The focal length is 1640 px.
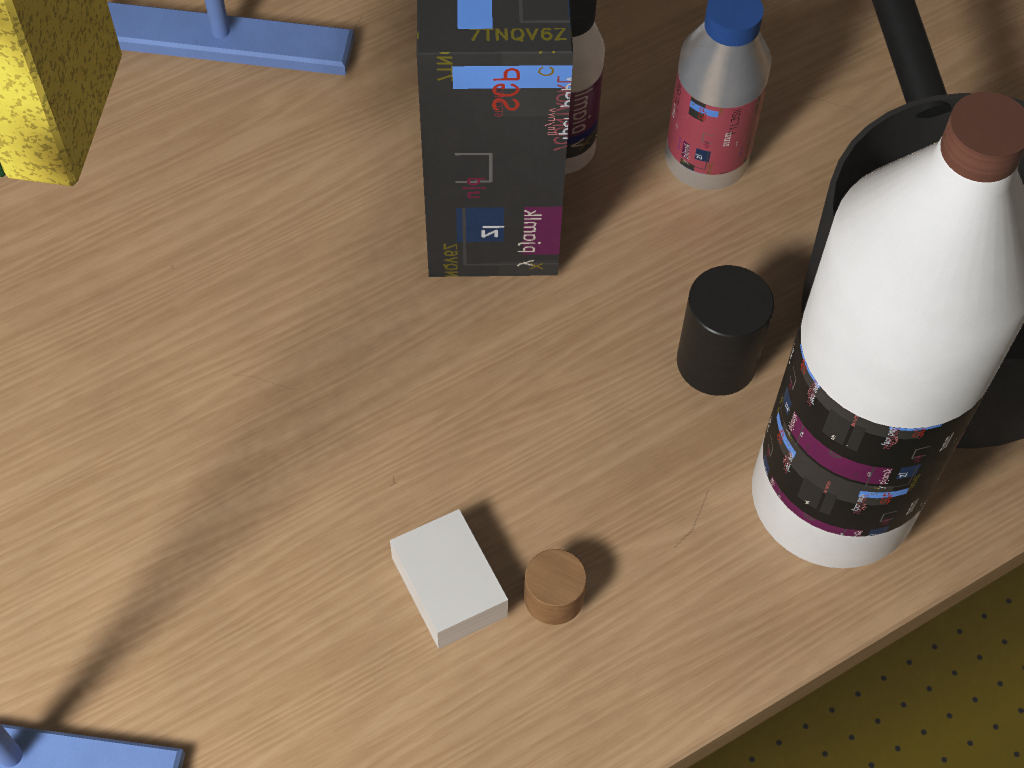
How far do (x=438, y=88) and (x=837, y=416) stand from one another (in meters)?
0.247

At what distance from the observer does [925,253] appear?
63.3 cm

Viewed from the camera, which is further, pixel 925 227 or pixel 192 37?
pixel 192 37

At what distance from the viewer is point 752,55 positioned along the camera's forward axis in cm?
88.3

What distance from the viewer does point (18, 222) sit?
0.950 metres

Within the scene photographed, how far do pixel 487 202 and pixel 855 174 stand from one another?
0.673 feet

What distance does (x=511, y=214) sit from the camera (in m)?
0.883

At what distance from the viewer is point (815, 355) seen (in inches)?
28.24

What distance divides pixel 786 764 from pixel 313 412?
865 millimetres

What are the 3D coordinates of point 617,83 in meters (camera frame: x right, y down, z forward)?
(0.065, -0.185, 1.008)

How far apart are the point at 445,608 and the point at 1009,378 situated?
303 mm

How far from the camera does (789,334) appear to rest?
0.920m

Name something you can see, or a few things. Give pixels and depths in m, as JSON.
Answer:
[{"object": "bottle", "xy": [718, 96], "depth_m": 0.895}, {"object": "cylinder", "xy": [554, 586], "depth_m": 0.815}]

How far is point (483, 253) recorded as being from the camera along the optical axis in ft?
3.003

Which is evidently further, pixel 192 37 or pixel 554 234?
pixel 192 37

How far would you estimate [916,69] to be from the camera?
2.923 feet

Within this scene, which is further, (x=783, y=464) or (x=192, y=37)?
(x=192, y=37)

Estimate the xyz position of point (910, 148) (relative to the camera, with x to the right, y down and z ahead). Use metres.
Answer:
(0.223, -0.132, 0.915)
